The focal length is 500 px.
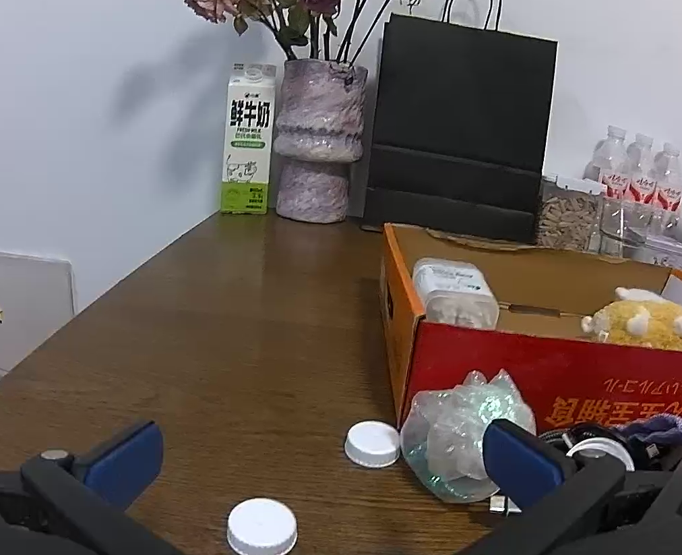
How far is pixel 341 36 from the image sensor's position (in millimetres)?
697

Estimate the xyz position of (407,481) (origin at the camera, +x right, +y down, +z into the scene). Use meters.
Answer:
(0.034, 0.103, 0.240)

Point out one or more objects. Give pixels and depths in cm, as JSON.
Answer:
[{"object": "white bottle cap", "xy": [262, 529], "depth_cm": 18.7}, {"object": "brown worktop", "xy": [219, 334], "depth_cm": 37.3}]

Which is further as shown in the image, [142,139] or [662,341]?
[142,139]

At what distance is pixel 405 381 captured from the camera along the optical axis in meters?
0.27

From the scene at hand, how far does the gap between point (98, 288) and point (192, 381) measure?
29.39 inches

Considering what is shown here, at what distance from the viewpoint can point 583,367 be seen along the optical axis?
254 millimetres

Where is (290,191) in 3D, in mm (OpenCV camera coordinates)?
(-75, -130, 745)

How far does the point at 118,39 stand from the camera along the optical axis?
2.568 ft

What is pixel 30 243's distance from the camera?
36.18 inches

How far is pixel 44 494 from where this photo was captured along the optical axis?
0.07 m

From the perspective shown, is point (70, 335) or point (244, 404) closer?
point (244, 404)

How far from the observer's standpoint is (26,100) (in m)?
0.83

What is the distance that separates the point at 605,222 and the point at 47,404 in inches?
29.99

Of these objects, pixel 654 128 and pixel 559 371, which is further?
pixel 654 128

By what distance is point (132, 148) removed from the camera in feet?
2.77

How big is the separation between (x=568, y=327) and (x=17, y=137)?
102.5 cm

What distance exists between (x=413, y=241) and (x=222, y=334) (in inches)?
7.85
